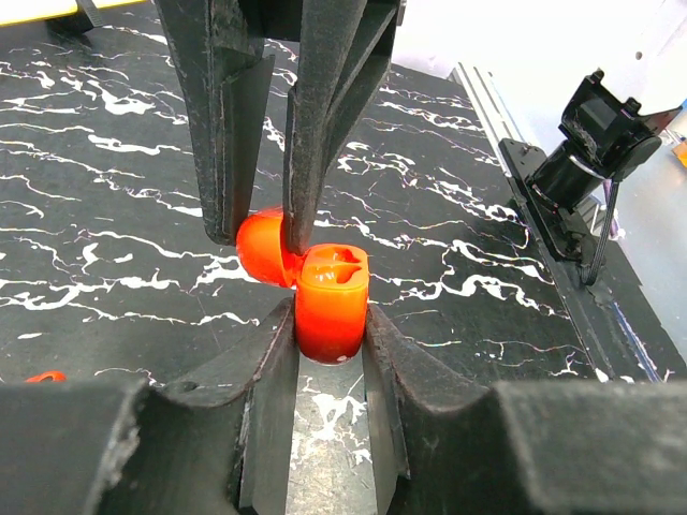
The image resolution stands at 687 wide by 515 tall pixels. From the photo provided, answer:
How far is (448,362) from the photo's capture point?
309mm

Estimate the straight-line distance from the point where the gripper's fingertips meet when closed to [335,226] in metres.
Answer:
0.212

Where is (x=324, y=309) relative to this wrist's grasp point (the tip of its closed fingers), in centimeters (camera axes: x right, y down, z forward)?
(-0.1, -0.6, -3.8)

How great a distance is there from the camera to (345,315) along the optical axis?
0.370 ft

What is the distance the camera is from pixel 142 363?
23.8 centimetres

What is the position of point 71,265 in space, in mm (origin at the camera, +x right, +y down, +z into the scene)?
(-164, 3, 258)

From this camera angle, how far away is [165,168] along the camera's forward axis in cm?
33.3

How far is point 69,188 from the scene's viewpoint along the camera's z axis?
0.959 feet

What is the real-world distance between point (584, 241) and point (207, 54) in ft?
1.553

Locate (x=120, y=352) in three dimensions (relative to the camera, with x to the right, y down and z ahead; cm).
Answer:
(-12.2, 5.2, 23.8)

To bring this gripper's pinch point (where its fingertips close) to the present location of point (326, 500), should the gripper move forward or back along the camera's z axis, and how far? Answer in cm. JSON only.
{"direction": "forward", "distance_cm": 7.7}

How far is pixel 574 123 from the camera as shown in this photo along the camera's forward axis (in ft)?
1.383

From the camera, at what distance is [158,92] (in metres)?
0.386

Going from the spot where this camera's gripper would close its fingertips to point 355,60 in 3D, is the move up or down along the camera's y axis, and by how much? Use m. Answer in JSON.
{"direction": "up", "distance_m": 0.076}

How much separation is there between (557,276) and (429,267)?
0.500 feet

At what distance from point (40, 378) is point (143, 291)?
0.073 metres

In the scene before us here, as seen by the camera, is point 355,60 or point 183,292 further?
point 183,292

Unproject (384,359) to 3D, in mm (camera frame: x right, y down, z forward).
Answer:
(11, 22, 93)

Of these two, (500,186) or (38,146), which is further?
(500,186)

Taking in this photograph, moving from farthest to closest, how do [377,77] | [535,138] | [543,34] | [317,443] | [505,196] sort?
[543,34] > [535,138] > [505,196] > [317,443] > [377,77]

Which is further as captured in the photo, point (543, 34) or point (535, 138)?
point (543, 34)

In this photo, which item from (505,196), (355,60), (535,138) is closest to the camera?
(355,60)

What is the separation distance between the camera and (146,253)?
0.281m

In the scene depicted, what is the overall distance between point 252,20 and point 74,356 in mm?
203

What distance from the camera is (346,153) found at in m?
0.424

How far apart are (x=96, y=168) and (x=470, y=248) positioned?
0.324 metres

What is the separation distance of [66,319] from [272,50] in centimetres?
39.6
